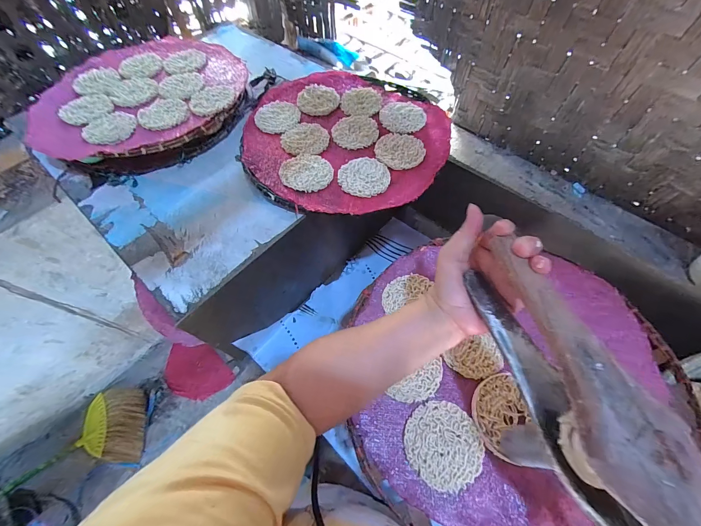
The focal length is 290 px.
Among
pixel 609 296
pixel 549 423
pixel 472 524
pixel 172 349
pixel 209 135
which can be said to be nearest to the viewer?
pixel 549 423

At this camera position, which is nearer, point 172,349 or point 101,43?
point 101,43

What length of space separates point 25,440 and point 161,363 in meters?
0.477

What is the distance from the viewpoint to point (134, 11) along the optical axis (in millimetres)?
726

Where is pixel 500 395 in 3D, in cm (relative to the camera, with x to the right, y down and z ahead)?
(17.0, 15.0, 33.3)

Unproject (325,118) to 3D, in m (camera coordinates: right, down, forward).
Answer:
(-0.046, -0.260, 0.532)

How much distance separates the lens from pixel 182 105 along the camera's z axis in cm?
50.1

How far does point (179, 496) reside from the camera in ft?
0.556

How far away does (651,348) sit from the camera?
355 millimetres

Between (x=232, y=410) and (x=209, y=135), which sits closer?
(x=232, y=410)

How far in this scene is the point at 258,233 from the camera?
0.422 meters

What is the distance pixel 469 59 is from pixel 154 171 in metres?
0.666

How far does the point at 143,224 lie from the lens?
428mm

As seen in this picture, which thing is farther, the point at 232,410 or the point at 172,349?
the point at 172,349

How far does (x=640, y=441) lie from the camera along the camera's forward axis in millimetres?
174

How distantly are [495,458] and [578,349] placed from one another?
0.596 feet

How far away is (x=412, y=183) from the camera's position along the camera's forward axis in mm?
454

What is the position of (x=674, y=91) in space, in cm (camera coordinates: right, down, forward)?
(49.9, -26.4, 45.3)

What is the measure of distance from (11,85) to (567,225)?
1.133 meters

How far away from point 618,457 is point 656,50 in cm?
58.3

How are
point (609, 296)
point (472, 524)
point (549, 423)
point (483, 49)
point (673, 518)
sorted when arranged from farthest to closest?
point (483, 49), point (609, 296), point (472, 524), point (549, 423), point (673, 518)

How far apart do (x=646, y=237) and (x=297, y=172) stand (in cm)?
68.0

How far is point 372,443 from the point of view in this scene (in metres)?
0.321
